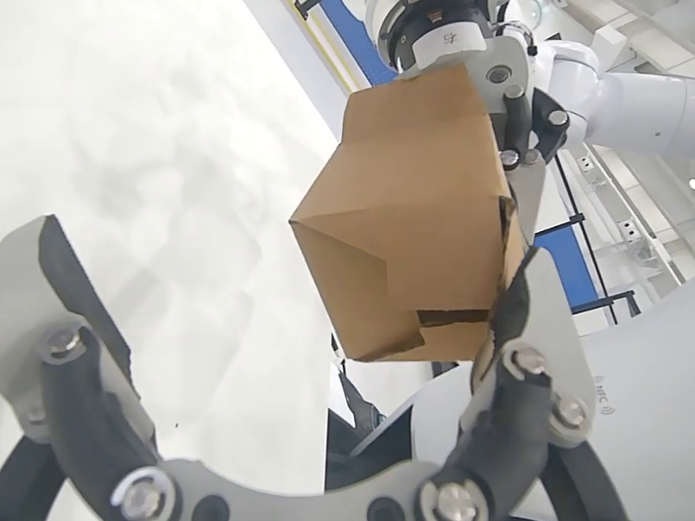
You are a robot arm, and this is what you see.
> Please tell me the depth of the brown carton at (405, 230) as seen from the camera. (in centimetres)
About 14 centimetres.
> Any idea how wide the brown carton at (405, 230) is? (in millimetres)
About 77 millimetres.
